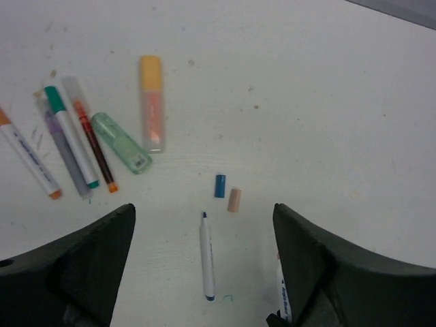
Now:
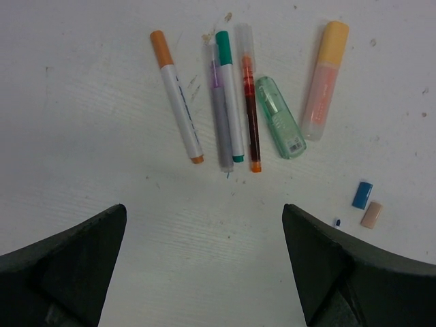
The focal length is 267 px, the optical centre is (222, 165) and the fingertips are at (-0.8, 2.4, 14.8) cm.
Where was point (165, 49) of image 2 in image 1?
[1, 113]
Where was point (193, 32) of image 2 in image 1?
[24, 93]
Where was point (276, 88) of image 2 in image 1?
[110, 120]
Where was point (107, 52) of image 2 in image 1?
out of view
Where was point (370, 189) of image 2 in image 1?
[225, 179]
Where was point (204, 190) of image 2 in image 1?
[70, 219]
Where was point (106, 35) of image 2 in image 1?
out of view
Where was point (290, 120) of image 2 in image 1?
[129, 142]
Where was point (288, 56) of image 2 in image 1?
[117, 91]
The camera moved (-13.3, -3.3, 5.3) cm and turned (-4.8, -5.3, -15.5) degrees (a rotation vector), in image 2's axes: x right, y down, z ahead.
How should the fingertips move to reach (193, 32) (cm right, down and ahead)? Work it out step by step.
Match in image 1: (24, 93)
Lens distortion: small
With the camera's turn undone = (24, 93) rotated by (4.8, 5.3, 15.5) degrees = (82, 27)
Parallax in x = 82 - 193 = -111 px
Pixels from centre = 82 - 222 = -140 px
Depth = (focal length * move right - pixels from centre * move ahead) / parallax = (267 * (-13.3) - (-140) * 5.3) / (-111) = (-3551.1 - (-742)) / (-111) = -2809.1 / (-111) = 25.3 cm
Right of the camera ~ -2.7 cm
Down from the camera ~ -12.8 cm
From the fingertips = (right, down, depth) - fingertips = (-2.7, -12.8, 25.3) - (-0.8, 2.4, 14.8) = (-1.9, -15.2, 10.5) cm
Between the fingers? no
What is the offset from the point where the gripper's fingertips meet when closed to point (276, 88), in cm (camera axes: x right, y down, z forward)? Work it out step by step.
Match in image 1: (110, 120)
Lens distortion: small
With the camera's turn undone = (110, 120) rotated by (4.8, 5.3, 15.5) degrees = (154, 74)
Parallax in x = 154 - 276 = -122 px
Pixels from centre = 154 - 222 = -68 px
Depth = (focal length * move right - pixels from centre * move ahead) / parallax = (267 * (-13.3) - (-68) * 5.3) / (-122) = (-3551.1 - (-360.4)) / (-122) = -3190.7 / (-122) = 26.2 cm
Right of the camera = (x - centre x) * depth / focal length = (276 - 222) * 26.2 / 267 = 5.3 cm
Down from the camera = (y - centre y) * depth / focal length = (88 - 165) * 26.2 / 267 = -7.6 cm
From the fingertips = (right, down, depth) - fingertips = (5.3, -7.6, 26.2) - (-0.8, 2.4, 14.8) = (6.1, -10.0, 11.4) cm
Between the fingers? no
